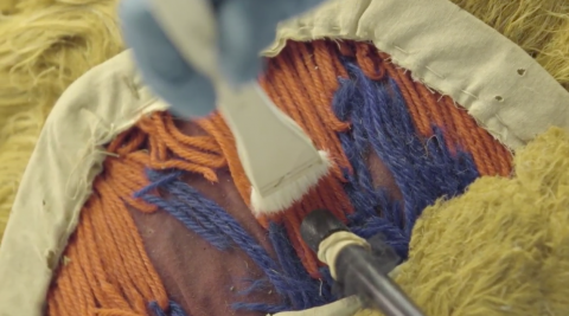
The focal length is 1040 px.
Lengthwise, the brush bristles @ [291, 189] comes in at around 50 mm.
The range from the camera to the brush bristles @ [291, 189] is 572 mm.
